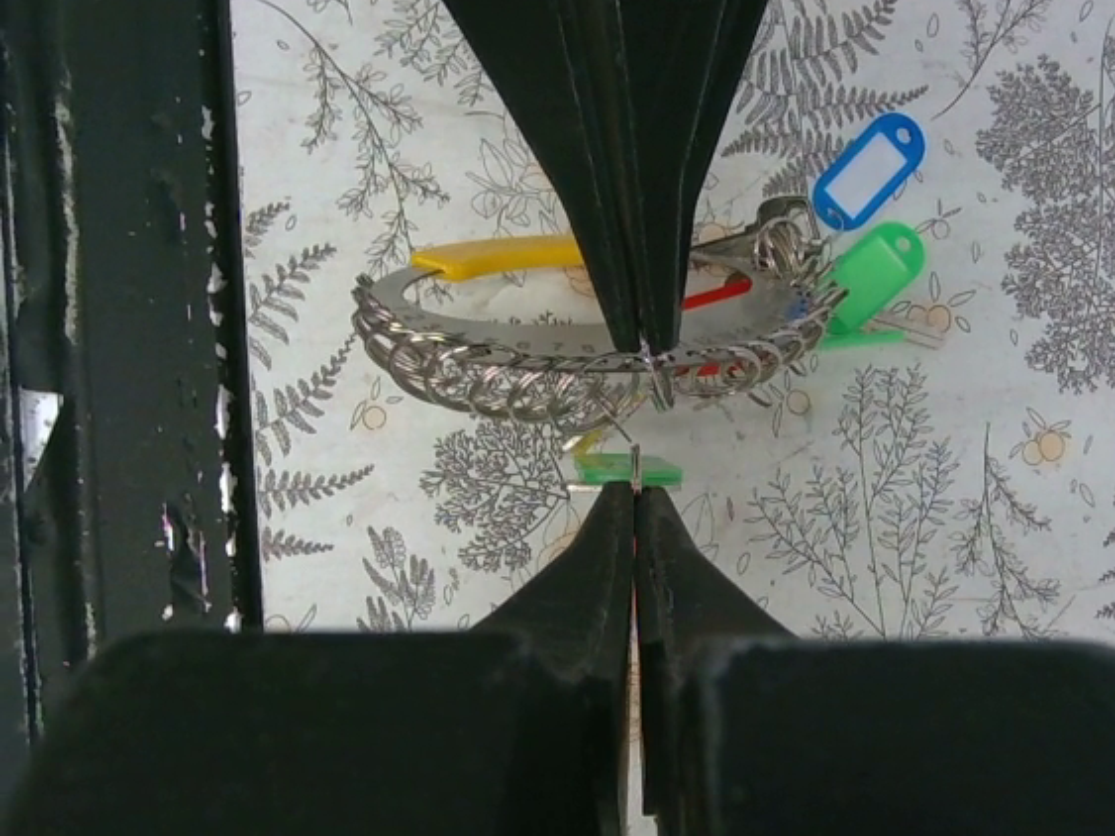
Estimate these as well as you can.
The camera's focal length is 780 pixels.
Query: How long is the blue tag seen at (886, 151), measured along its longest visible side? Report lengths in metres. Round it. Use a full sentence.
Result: The length of the blue tag seen at (886, 151) is about 0.05 m.
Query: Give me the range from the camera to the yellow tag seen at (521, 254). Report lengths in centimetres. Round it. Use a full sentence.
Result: The z-distance from the camera to the yellow tag seen at (521, 254) is 24 cm.
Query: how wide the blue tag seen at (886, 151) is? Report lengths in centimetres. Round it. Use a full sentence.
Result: The breadth of the blue tag seen at (886, 151) is about 2 cm.
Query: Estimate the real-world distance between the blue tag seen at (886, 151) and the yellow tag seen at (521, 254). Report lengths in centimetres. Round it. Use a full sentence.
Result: The segment joining the blue tag seen at (886, 151) and the yellow tag seen at (521, 254) has a length of 13 cm.
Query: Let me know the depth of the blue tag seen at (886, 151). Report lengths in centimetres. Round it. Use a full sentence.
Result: The distance between the lens and the blue tag seen at (886, 151) is 27 cm.
